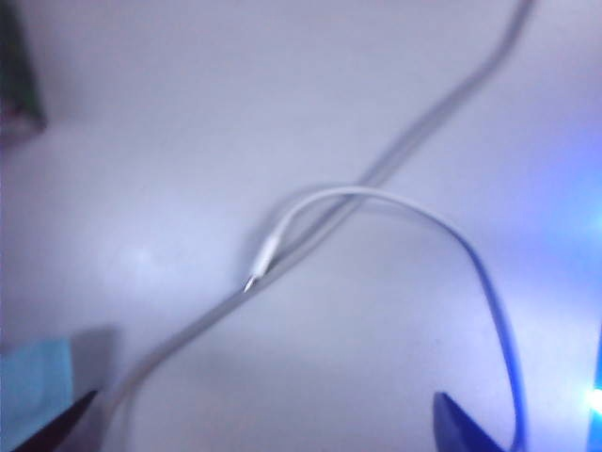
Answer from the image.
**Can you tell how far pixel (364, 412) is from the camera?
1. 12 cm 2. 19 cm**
2. 19 cm

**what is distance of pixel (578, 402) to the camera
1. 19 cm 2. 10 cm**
1. 19 cm

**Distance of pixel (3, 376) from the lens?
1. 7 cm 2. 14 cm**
2. 14 cm

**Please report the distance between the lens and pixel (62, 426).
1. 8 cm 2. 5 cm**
1. 8 cm

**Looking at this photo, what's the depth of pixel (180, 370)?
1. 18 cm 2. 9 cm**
1. 18 cm

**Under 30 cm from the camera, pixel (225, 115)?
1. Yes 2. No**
1. Yes

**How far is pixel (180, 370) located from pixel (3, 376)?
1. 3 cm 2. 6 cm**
2. 6 cm

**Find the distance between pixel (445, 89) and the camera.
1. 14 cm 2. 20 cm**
2. 20 cm

